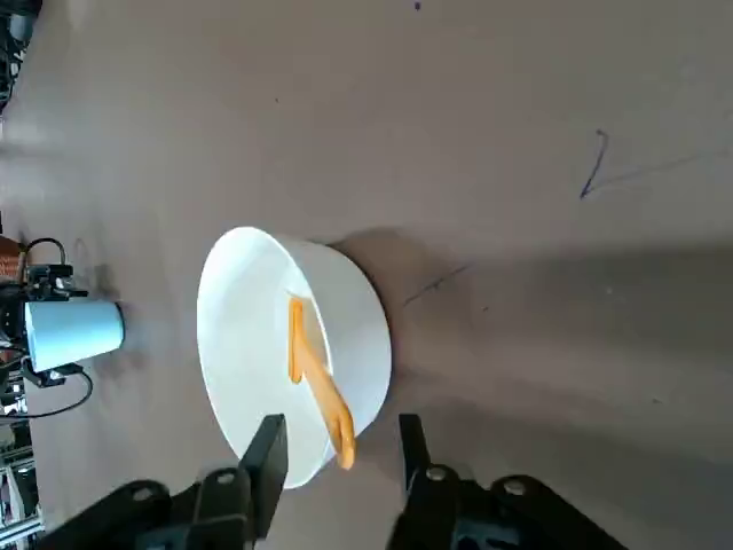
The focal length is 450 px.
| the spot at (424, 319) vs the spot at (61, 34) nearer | The spot at (424, 319) |
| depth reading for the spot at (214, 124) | 30.2 cm |
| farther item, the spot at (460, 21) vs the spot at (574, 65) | The spot at (460, 21) |
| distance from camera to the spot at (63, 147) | 64.8 cm |
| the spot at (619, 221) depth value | 12.9 cm |
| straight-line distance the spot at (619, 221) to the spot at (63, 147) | 75.7 cm |
